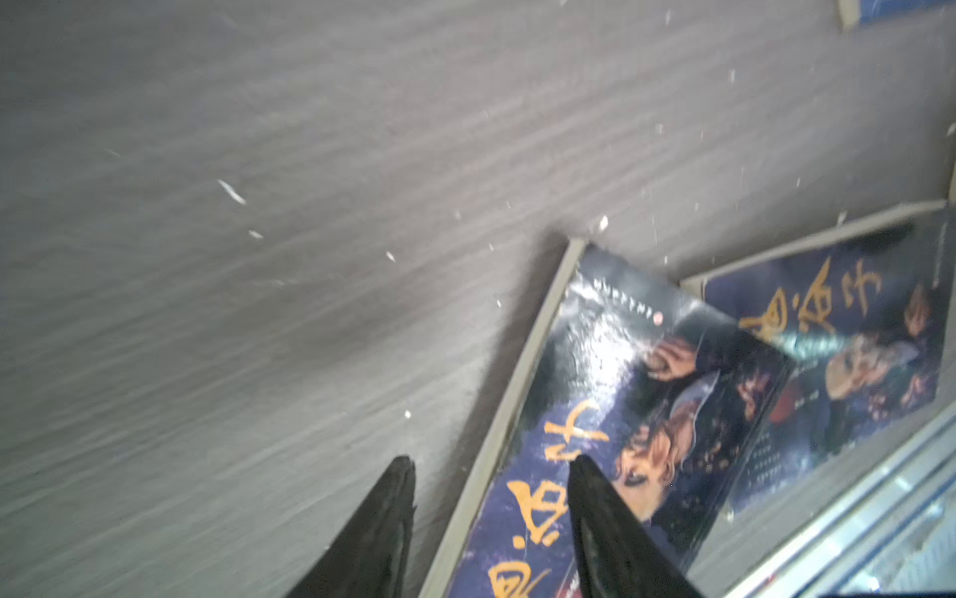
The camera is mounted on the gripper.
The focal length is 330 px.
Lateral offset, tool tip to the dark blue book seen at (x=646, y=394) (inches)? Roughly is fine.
The sideways correction needed to align the end effector with the dark blue book seen at (x=646, y=394) is 3 inches right.
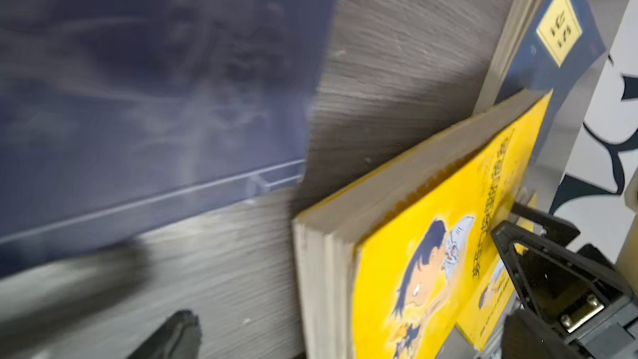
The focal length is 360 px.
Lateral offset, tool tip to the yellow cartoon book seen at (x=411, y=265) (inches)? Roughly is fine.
The sideways correction needed to align the end effector with the yellow cartoon book seen at (x=411, y=265) is 1 inch right.
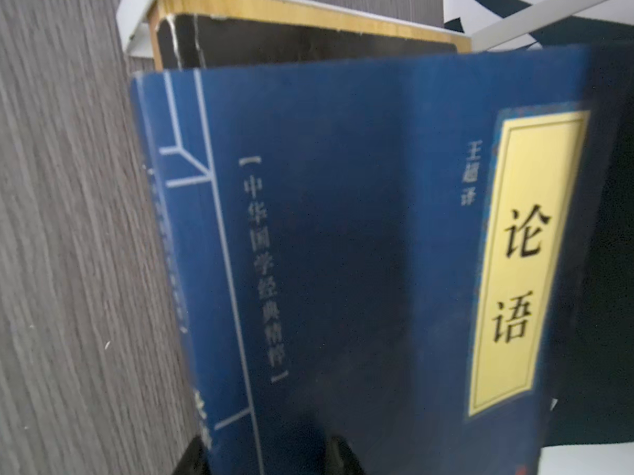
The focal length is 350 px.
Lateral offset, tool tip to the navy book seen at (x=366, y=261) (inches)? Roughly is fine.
The sideways correction needed to align the end effector with the navy book seen at (x=366, y=261) is 1 inch right.
